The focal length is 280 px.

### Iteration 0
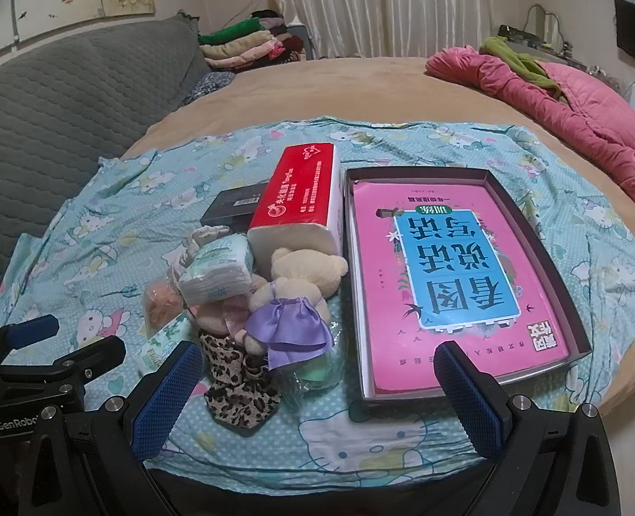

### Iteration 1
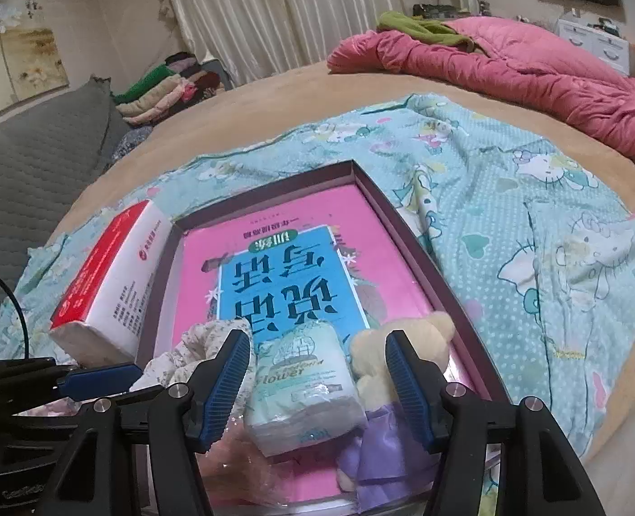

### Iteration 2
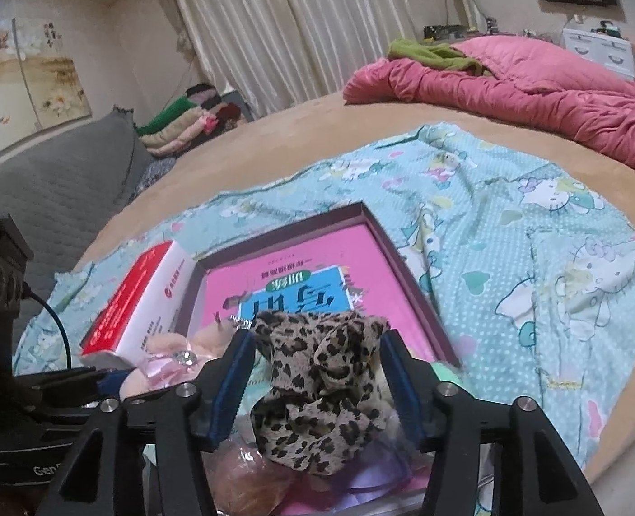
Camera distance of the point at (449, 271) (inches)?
8.8 inches
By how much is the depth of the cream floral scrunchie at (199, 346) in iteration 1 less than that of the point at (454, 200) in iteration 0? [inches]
7.2 inches
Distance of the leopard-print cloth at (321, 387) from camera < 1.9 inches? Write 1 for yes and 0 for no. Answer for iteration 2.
0
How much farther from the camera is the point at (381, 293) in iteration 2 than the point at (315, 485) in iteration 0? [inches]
2.8 inches
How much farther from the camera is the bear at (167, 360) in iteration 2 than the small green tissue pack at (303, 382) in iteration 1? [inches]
1.2 inches
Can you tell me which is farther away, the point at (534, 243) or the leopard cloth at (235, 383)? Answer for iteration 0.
the point at (534, 243)
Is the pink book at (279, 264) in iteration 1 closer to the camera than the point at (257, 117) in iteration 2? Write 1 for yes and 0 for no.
1
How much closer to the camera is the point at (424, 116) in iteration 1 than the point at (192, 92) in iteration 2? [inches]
67.8 inches
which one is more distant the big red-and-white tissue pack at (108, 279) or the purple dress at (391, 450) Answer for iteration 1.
the big red-and-white tissue pack
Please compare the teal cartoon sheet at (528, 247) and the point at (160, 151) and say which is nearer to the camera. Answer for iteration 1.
the teal cartoon sheet at (528, 247)
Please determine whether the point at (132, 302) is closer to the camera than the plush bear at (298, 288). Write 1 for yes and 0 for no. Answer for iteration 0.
0
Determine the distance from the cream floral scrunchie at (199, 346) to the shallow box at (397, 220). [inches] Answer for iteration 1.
6.9 inches
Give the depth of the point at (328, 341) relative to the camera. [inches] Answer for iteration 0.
7.5 inches
